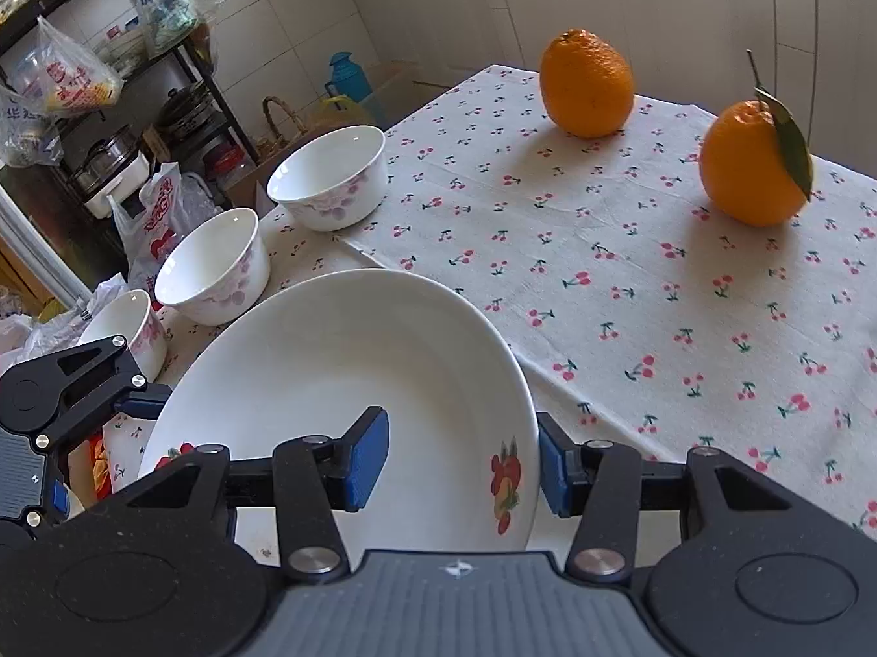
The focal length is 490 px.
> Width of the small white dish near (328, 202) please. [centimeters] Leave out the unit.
9.0
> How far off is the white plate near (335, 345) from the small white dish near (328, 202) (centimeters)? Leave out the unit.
20.3
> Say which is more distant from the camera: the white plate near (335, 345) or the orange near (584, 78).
orange
